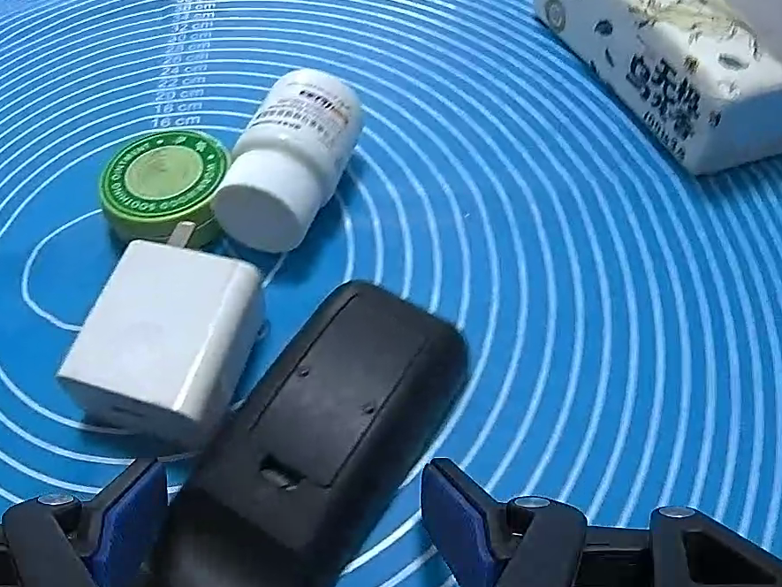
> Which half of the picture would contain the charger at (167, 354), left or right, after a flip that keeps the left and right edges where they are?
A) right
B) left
B)
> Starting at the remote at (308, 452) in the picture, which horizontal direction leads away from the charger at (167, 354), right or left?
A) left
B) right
B)
